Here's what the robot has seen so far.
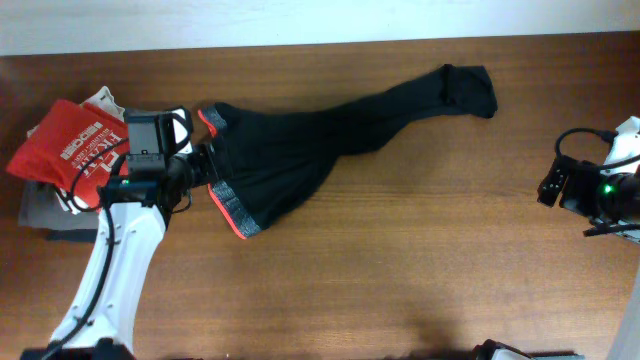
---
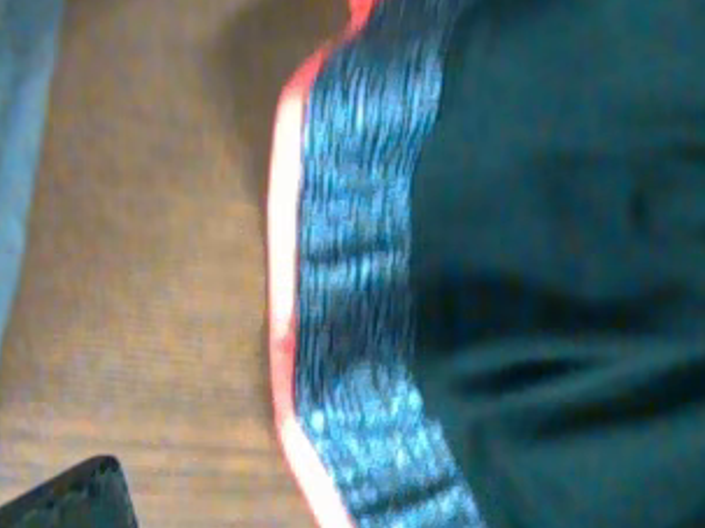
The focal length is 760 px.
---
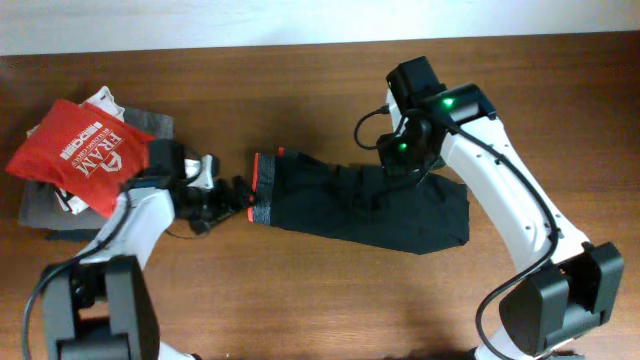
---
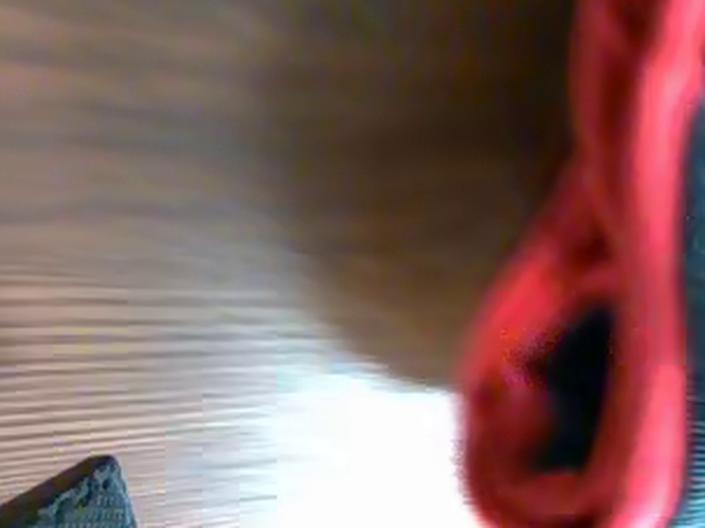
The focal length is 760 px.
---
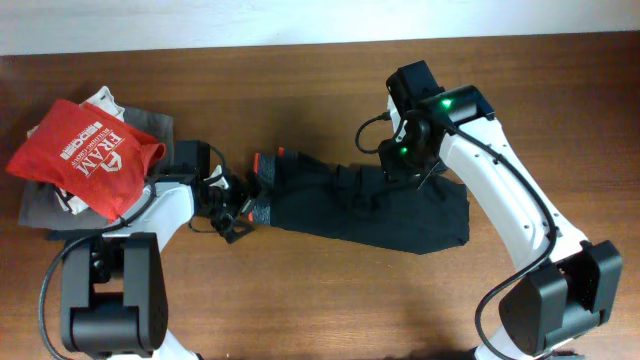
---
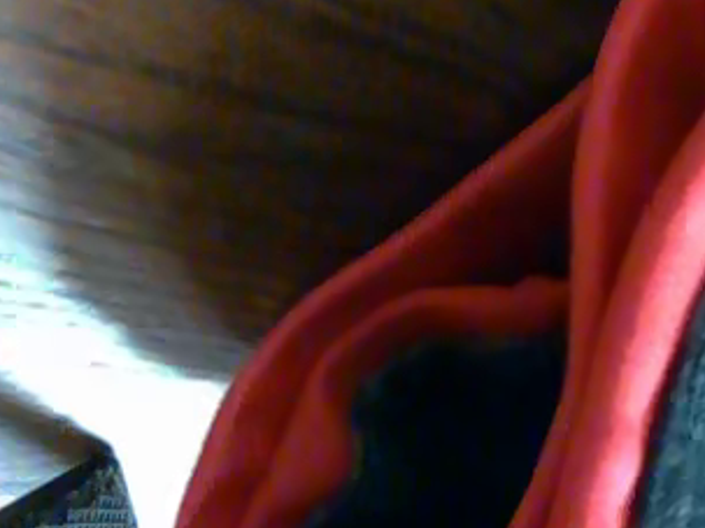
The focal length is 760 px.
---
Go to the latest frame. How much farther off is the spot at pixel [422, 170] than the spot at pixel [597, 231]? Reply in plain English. I'd say 3.3 centimeters.
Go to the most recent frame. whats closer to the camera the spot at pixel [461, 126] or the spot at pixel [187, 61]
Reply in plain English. The spot at pixel [187, 61] is closer to the camera.
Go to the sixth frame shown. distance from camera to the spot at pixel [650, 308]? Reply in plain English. It's 5.7 centimeters away.
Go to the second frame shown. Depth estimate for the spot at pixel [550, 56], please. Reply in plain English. Estimated at 26.4 centimeters.
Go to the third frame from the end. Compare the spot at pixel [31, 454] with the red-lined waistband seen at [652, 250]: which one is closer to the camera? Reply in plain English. The red-lined waistband seen at [652, 250], I think.
